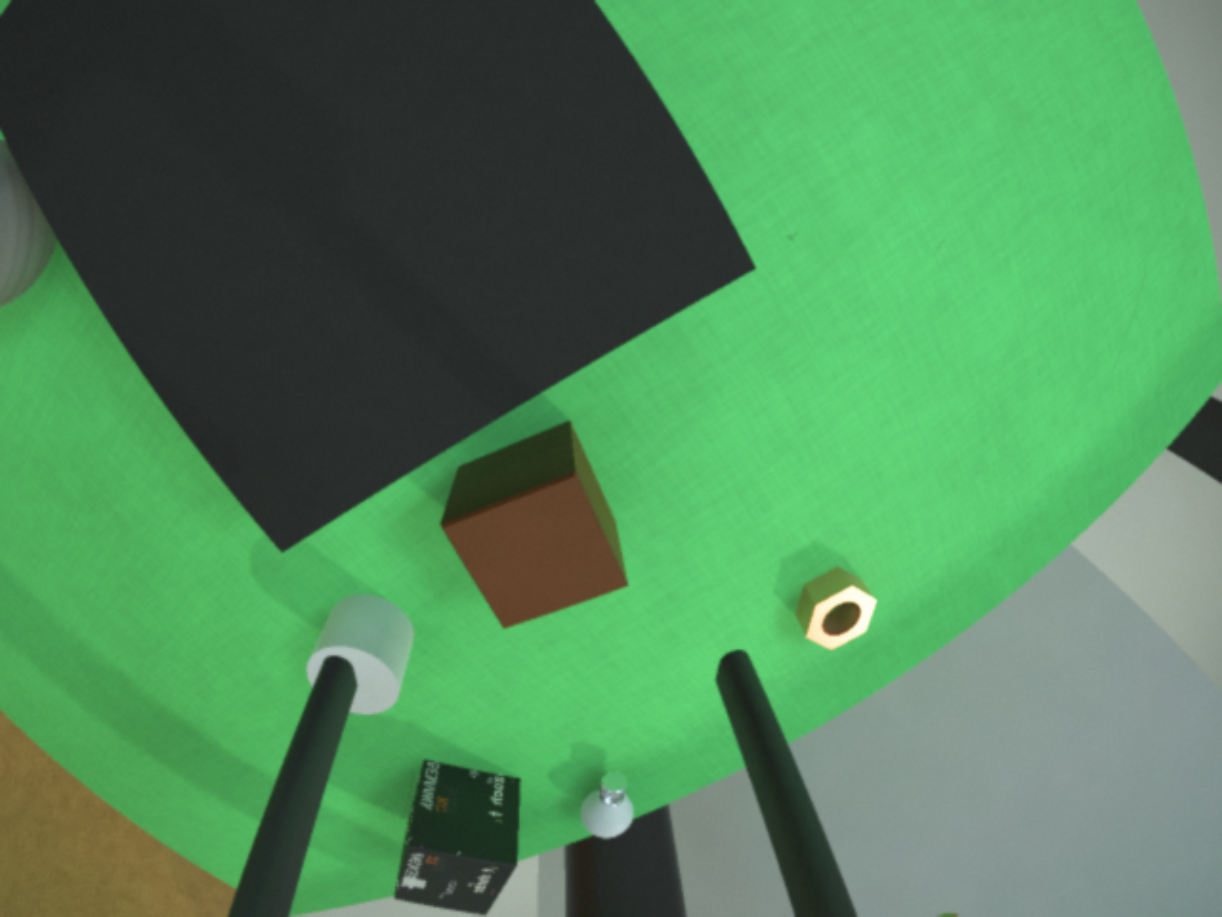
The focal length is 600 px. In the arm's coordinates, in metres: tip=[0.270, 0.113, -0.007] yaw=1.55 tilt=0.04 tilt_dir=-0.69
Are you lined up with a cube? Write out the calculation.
Cube: at (535, 528)
Going straight down, the gripper lands at: (539, 523)
Gap right in the picture: about -0.001 m
Gap up in the picture: about -0.001 m
Picture right, in the arm's axes = (cos(yaw), sin(yaw)) = (cos(1.55), sin(1.55)) = (0.021, 1.000)
Picture up, in the arm's axes = (-sin(yaw), cos(yaw)) = (-1.000, 0.021)
Move = gap right * picture right + gap up * picture up = -0.001 * (0.021, 1.000) + (-0.001) * (-1.000, 0.021) = (0.001, -0.001) m
Target = tip + move = (0.270, 0.113) + (0.001, -0.001) = (0.271, 0.112) m
Distance to move = sqrt(0.001^2 + (-0.001)^2) = 0.001 m
Lined up (within 0.02 m)? 0.001 < 0.02, so yes
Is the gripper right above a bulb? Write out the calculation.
Bulb: at (608, 807)
Going straight down, the gripper lands at: (539, 523)
Gap right in the picture: about 0.028 m
Gap up in the picture: about -0.159 m
Picture right, in the arm's axes = (cos(yaw), sin(yaw)) = (cos(1.55), sin(1.55)) = (0.021, 1.000)
Picture up, in the arm's axes = (-sin(yaw), cos(yaw)) = (-1.000, 0.021)
Move = gap right * picture right + gap up * picture up = 0.028 * (0.021, 1.000) + (-0.159) * (-1.000, 0.021) = (0.160, 0.025) m
Target = tip + move = (0.270, 0.113) + (0.160, 0.025) = (0.430, 0.138) m
Distance to move = sqrt(0.160^2 + 0.025^2) = 0.162 m
Lined up (within 0.02 m)? 0.162 >= 0.02, so no
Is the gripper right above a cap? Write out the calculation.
Cap: at (369, 648)
Going straight down, the gripper lands at: (539, 523)
Gap right in the picture: about -0.056 m
Gap up in the picture: about -0.054 m
Picture right, in the arm's axes = (cos(yaw), sin(yaw)) = (cos(1.55), sin(1.55)) = (0.021, 1.000)
Picture up, in the arm's axes = (-sin(yaw), cos(yaw)) = (-1.000, 0.021)
Move = gap right * picture right + gap up * picture up = -0.056 * (0.021, 1.000) + (-0.054) * (-1.000, 0.021) = (0.053, -0.057) m
Target = tip + move = (0.270, 0.113) + (0.053, -0.057) = (0.323, 0.056) m
Distance to move = sqrt(0.053^2 + (-0.057)^2) = 0.078 m
Lined up (within 0.02 m)? 0.078 >= 0.02, so no
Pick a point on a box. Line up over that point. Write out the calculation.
Box: at (354, 216)
Going straight down, the gripper lands at: (539, 523)
Gap right in the picture: about -0.033 m
Gap up in the picture: about 0.076 m
Picture right, in the arm's axes = (cos(yaw), sin(yaw)) = (cos(1.55), sin(1.55)) = (0.021, 1.000)
Picture up, in the arm's axes = (-sin(yaw), cos(yaw)) = (-1.000, 0.021)
Move = gap right * picture right + gap up * picture up = -0.033 * (0.021, 1.000) + 0.076 * (-1.000, 0.021) = (-0.077, -0.031) m
Target = tip + move = (0.270, 0.113) + (-0.077, -0.031) = (0.193, 0.082) m
Distance to move = sqrt((-0.077)^2 + (-0.031)^2) = 0.083 m
Already lined up (within 0.02 m)? 0.083 >= 0.02, so no
